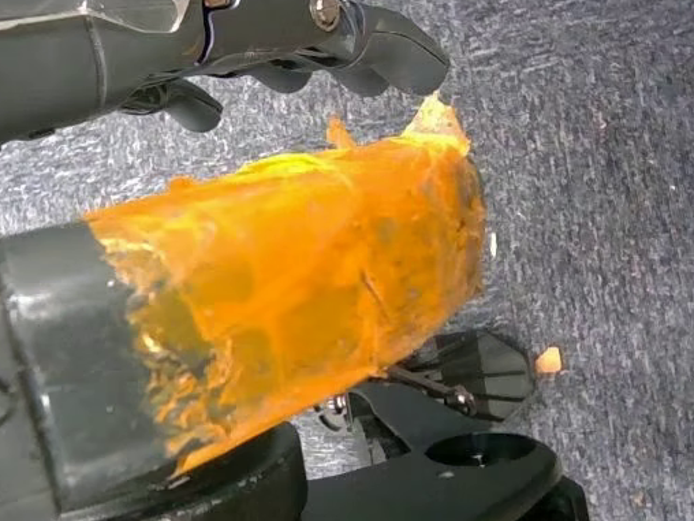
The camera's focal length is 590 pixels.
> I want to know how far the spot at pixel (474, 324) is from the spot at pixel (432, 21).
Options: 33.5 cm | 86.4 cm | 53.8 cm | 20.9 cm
33.5 cm
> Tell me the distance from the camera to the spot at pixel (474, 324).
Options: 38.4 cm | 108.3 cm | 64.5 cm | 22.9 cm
64.5 cm
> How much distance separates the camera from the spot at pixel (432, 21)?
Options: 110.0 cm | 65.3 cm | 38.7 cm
65.3 cm
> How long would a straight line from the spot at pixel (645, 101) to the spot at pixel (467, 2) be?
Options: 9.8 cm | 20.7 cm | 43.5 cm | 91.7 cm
20.7 cm
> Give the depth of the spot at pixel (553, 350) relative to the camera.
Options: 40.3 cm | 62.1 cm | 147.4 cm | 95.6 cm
62.1 cm
